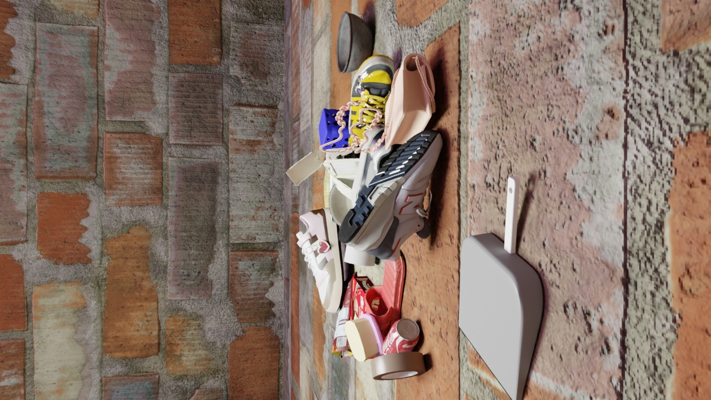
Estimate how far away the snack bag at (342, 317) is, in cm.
136.8
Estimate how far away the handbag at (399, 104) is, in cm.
86.5
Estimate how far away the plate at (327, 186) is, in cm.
152.6
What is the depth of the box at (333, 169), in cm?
111.7
